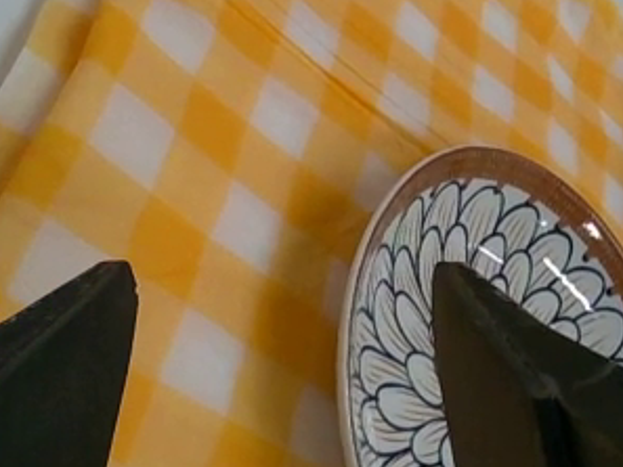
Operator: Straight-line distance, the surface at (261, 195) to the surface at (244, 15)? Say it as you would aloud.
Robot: Seven centimetres
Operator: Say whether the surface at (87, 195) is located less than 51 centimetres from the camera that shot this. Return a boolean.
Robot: True
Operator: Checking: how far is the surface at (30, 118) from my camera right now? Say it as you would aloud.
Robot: Twenty-four centimetres
